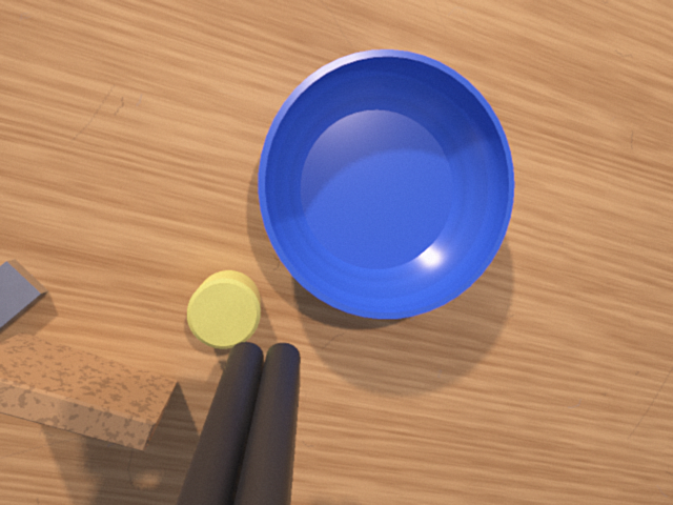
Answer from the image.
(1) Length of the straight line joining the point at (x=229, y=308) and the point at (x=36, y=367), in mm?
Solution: 68 millimetres.
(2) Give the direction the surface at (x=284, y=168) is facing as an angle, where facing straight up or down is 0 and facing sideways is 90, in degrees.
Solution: 46°.
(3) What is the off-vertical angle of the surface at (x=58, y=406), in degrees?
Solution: 90°.
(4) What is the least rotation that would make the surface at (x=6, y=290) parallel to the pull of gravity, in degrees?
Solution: 90°.
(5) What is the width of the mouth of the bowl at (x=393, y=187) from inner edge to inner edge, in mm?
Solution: 97 millimetres.
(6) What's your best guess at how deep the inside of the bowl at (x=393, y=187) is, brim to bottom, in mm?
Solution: 20 millimetres.
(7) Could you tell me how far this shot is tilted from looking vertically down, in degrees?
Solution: 11°.
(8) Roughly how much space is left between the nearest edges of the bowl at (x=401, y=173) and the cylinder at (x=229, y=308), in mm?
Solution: 15 millimetres.
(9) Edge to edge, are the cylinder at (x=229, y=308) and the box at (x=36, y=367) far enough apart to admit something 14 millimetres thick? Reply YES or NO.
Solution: YES.
